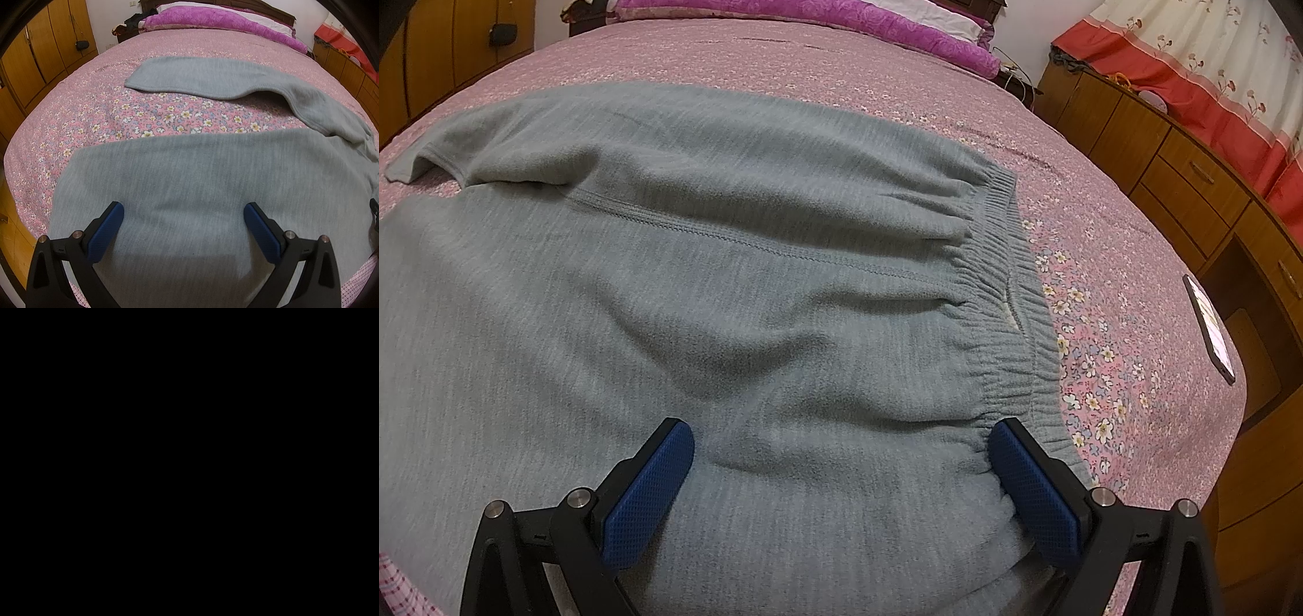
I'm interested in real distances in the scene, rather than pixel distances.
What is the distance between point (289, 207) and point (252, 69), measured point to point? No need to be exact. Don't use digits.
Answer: twenty-four centimetres
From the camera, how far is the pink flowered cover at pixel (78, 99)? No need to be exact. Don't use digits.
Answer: eighteen centimetres
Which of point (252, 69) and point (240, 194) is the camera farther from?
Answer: point (252, 69)
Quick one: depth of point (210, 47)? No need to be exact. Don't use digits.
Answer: thirty-one centimetres
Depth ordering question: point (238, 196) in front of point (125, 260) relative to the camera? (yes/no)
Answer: no
